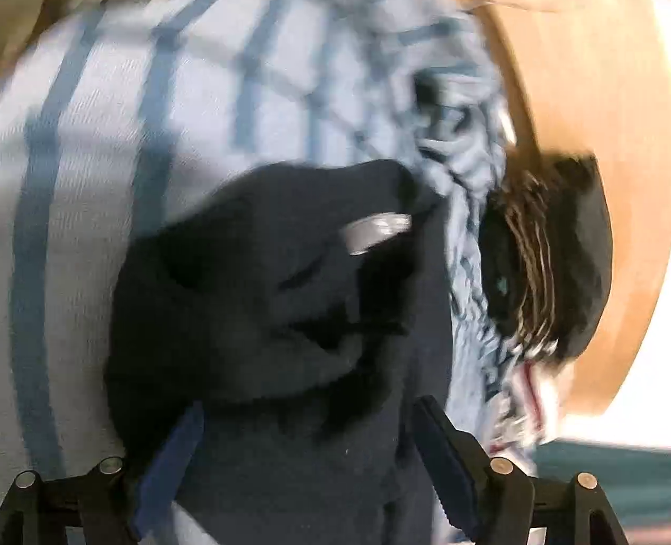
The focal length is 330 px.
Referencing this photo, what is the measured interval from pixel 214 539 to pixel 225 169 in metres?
0.182

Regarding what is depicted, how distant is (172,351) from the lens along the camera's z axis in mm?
102

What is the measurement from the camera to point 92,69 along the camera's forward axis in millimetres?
88

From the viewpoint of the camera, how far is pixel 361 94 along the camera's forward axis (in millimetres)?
218

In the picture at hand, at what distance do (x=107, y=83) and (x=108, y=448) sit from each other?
0.149 metres

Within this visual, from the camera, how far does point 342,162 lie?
0.694ft

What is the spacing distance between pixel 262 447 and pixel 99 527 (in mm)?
86

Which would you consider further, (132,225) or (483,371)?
(483,371)

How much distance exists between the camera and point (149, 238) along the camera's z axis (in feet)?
0.366

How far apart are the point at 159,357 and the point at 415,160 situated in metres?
0.247

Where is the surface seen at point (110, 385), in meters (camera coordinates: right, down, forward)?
(-0.083, 0.040, 0.095)

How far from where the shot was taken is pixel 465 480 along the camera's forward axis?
6.8 centimetres

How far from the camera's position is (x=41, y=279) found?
0.254 ft

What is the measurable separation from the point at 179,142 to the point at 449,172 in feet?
0.862

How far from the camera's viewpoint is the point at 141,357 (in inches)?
3.93

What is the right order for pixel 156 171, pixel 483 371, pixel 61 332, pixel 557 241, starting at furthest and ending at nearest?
pixel 483 371, pixel 557 241, pixel 156 171, pixel 61 332

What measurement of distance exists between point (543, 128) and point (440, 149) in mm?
383

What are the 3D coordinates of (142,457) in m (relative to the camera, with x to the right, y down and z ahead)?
(-0.052, 0.049, 0.066)

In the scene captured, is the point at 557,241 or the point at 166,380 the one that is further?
the point at 557,241

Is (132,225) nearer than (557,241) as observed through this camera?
Yes

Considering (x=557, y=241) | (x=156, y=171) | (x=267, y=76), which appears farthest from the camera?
(x=557, y=241)

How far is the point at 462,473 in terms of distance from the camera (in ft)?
0.233

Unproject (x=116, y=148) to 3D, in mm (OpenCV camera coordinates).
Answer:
(-83, -51, 99)
